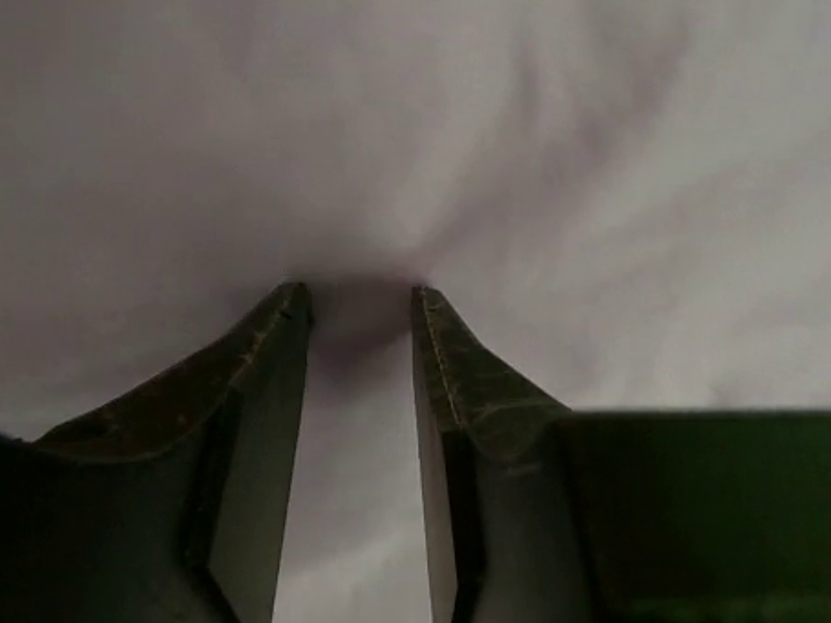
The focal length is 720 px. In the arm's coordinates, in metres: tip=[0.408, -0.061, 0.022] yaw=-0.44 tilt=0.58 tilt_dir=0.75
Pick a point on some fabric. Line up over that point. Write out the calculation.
Fabric: at (638, 99)
Where the gripper would land: (355, 302)
Offset right in the image: about 0.060 m
Offset up in the image: about 0.041 m
Image right, in the arm's axes = (cos(yaw), sin(yaw)) = (cos(-0.44), sin(-0.44)) = (0.905, -0.426)
Image up, in the arm's axes = (-sin(yaw), cos(yaw)) = (0.426, 0.905)
Move = offset right * image right + offset up * image up = 0.060 * (0.905, -0.426) + 0.041 * (0.426, 0.905) = (0.072, 0.012) m
Target = tip + move = (0.408, -0.061) + (0.072, 0.012) = (0.480, -0.049) m
Distance to move = sqrt(0.072^2 + 0.012^2) = 0.073 m
Lined up already (within 0.02 m)? 0.073 >= 0.02, so no
